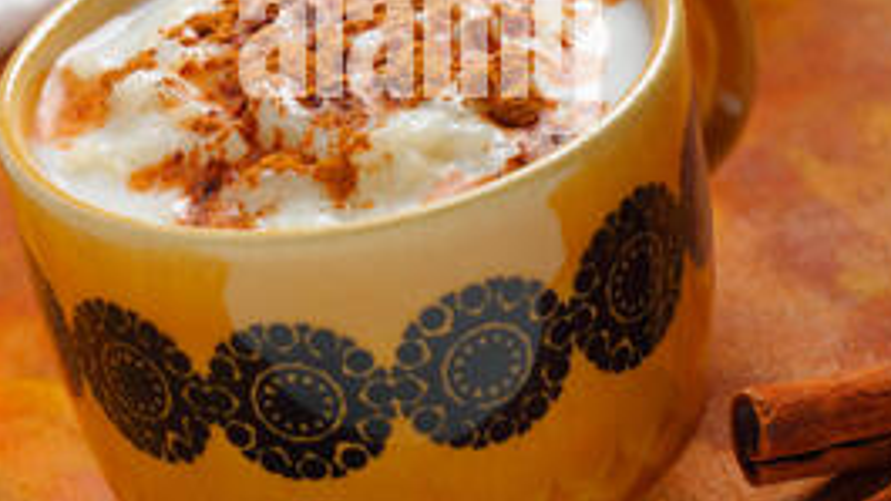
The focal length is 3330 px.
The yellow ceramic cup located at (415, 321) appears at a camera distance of 16.2 inches.
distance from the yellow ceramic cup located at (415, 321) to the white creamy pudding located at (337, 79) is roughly 1.7 inches
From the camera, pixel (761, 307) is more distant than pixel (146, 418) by 2.8 inches.
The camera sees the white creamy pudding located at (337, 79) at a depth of 17.4 inches.
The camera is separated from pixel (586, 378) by 16.7 inches.
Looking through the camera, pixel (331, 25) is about 17.8 inches away.
